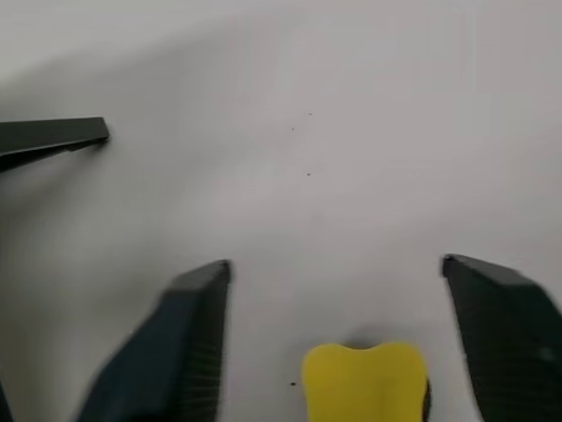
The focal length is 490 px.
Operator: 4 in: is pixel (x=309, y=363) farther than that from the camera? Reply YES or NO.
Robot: YES.
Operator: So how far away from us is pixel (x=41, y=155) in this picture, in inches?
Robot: Pixel (x=41, y=155) is at a depth of 8.9 in.
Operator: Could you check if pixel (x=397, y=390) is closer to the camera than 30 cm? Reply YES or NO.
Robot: YES.
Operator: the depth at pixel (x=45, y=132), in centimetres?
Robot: Measured from the camera, pixel (x=45, y=132) is 17.6 cm away.
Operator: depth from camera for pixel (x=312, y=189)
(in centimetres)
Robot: The distance between the lens and pixel (x=312, y=189) is 18.9 cm.
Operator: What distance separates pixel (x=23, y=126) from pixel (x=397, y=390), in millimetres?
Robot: Measured in 3D, the distance from pixel (x=23, y=126) to pixel (x=397, y=390) is 147 mm.
